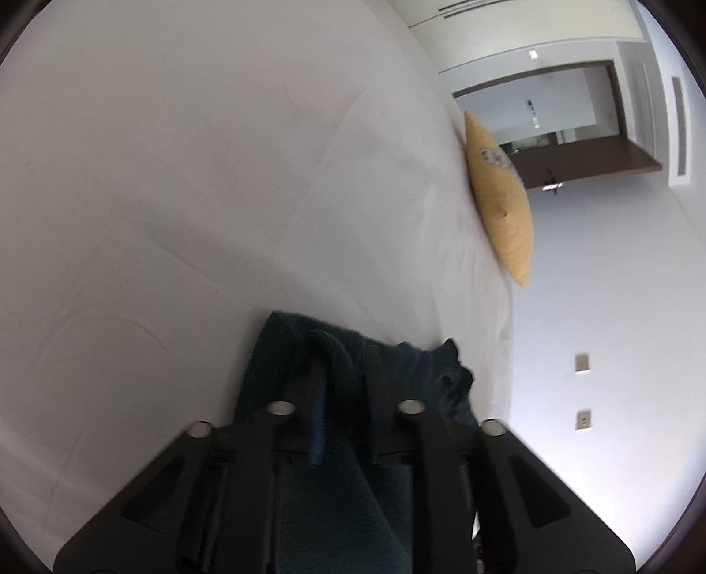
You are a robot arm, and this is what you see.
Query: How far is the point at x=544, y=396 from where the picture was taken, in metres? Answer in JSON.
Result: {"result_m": 1.272}
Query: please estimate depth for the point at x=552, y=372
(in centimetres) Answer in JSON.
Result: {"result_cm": 131.0}
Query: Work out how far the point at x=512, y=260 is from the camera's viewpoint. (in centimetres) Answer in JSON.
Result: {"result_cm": 67.1}
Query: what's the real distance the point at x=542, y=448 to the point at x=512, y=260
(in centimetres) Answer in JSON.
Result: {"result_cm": 137.8}
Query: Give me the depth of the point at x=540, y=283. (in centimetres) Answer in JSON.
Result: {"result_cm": 163.5}
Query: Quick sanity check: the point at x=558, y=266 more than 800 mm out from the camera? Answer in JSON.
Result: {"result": true}
